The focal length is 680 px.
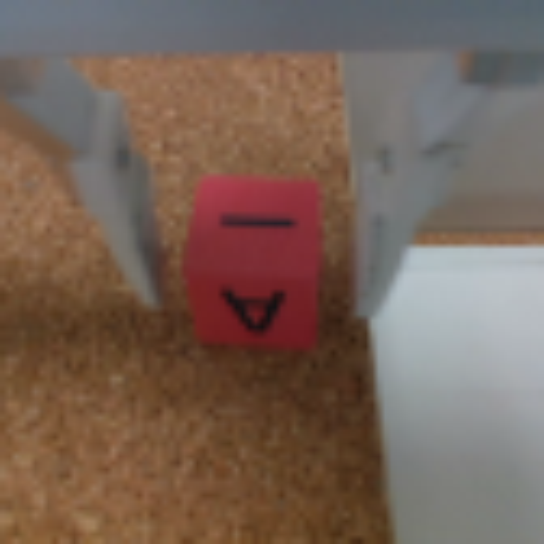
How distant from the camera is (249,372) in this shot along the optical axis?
0.192 meters

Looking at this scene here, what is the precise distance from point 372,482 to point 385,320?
178 mm

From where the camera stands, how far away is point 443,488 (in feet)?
0.969

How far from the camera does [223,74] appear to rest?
0.907ft

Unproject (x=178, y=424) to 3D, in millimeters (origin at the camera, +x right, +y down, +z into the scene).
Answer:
(-27, 41, 183)

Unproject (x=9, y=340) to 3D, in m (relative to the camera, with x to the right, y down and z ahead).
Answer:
(-0.078, 0.020, 0.200)

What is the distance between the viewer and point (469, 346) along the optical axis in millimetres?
339

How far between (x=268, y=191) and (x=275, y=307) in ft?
0.105

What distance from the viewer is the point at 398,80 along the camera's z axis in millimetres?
460

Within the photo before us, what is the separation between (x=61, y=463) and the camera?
0.177 meters

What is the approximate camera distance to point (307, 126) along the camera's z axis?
0.840 ft

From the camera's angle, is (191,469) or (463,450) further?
(463,450)

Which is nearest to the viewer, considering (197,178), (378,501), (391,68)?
(378,501)

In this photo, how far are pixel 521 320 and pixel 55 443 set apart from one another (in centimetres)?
25.2

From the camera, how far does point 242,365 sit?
0.635 feet

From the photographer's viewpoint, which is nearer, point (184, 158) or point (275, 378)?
point (275, 378)

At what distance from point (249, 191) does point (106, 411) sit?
0.071 m

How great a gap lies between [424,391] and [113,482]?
186 millimetres

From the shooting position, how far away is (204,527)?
0.166 meters

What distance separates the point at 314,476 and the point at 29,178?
0.478ft

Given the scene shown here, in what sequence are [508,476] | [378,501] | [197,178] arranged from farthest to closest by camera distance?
[508,476] → [197,178] → [378,501]

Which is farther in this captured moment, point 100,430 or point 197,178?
point 197,178

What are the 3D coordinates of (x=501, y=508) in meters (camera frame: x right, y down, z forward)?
(0.095, 0.100, 0.292)
